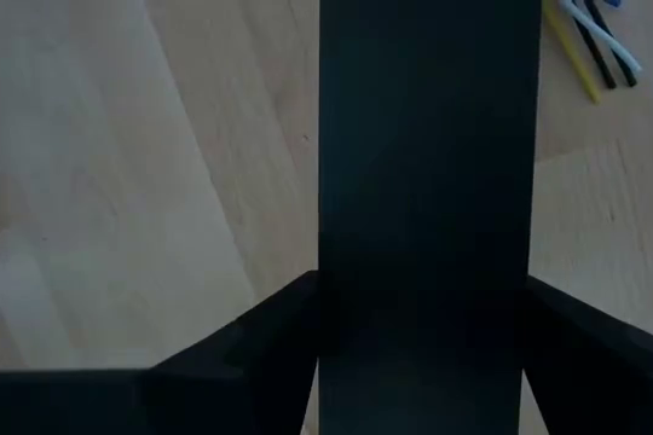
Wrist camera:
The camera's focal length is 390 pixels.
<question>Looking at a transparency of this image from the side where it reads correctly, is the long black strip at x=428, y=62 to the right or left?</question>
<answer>Right</answer>
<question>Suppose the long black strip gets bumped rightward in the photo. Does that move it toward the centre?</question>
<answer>No</answer>
